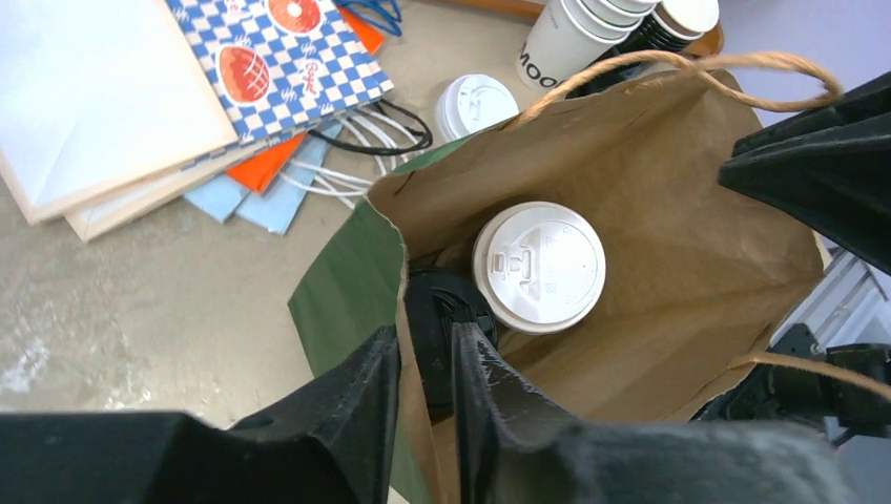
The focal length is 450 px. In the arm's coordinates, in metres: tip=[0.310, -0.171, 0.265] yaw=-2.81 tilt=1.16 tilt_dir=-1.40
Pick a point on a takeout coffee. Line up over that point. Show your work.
Takeout coffee: at (538, 268)
Spot straight below the gripper: (335, 371)
Gap right in the picture ≈ 0.106 m
Gap up in the picture ≈ 0.060 m
Picture right, in the arm's axes = (cos(yaw), sin(yaw)) = (cos(-2.81), sin(-2.81)) = (-0.946, -0.326)
Picture up, in the arm's axes = (-sin(yaw), cos(yaw)) = (0.326, -0.946)
Move = gap right · picture right + gap up · picture up = 0.106 · (-0.946, -0.326) + 0.060 · (0.326, -0.946) = (-0.081, -0.091) m
Goal = tip + move = (0.310, -0.171) + (-0.081, -0.091) = (0.229, -0.262) m
Length of the move = √((-0.081)² + (-0.091)²) = 0.122 m
Lined up already (within 0.02 m)? 0.122 ≥ 0.02, so no
